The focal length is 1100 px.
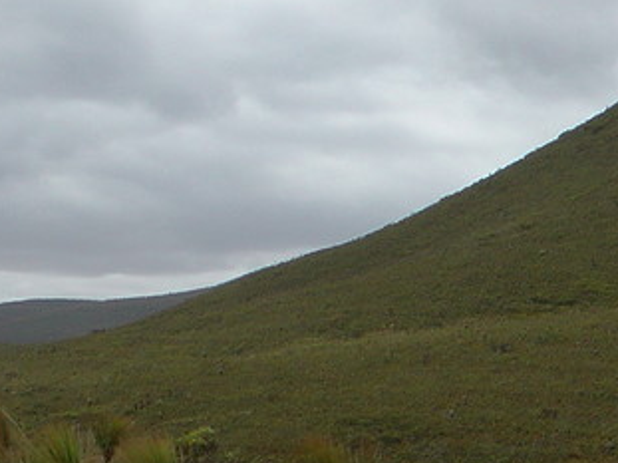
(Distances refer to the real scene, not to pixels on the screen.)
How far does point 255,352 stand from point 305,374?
7175 millimetres

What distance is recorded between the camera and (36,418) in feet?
96.6

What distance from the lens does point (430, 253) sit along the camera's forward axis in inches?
2126

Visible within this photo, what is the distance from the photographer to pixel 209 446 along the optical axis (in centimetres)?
2436

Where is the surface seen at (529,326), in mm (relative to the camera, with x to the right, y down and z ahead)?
(7254, 3132, 35284)

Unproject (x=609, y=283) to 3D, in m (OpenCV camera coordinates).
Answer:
(11.99, 2.06, 42.69)

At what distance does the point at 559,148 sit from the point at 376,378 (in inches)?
1608

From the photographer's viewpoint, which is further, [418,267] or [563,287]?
[418,267]

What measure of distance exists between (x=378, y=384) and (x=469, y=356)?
3689 millimetres

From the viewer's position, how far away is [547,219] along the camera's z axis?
175 feet

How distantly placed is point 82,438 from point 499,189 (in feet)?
190

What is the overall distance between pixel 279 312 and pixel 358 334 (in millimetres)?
7253

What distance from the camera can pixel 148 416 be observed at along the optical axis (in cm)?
2863

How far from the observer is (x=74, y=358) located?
4158cm

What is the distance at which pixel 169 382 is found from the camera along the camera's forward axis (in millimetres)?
32131

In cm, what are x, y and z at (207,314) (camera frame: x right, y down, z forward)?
(-451, 388, 5101)

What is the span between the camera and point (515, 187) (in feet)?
207

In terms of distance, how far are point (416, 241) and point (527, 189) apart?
320 inches

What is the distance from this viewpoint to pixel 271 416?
27158mm
